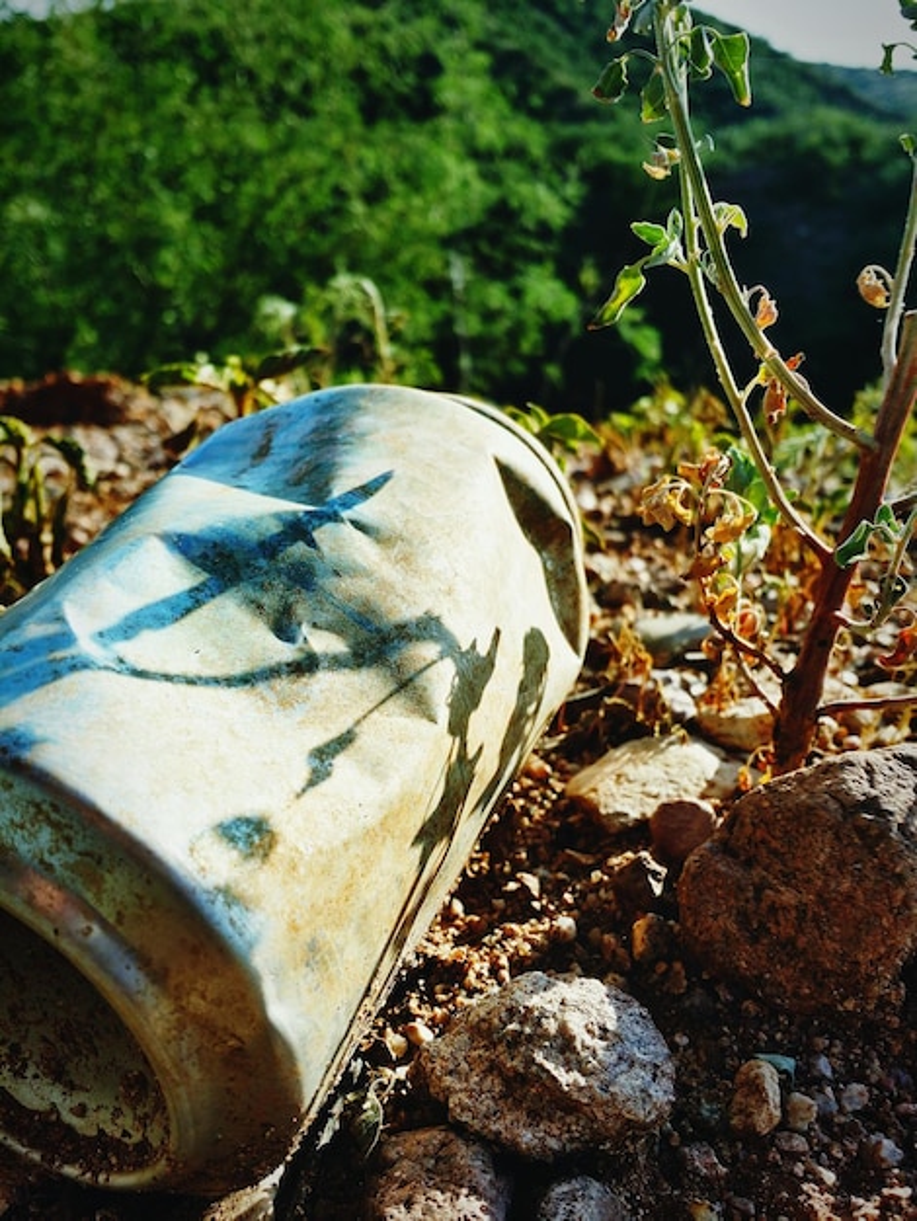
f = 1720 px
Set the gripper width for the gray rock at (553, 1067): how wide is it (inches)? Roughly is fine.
2
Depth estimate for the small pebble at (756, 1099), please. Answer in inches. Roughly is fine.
13
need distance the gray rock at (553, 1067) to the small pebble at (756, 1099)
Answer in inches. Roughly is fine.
2
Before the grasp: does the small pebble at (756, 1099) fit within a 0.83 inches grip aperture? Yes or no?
yes
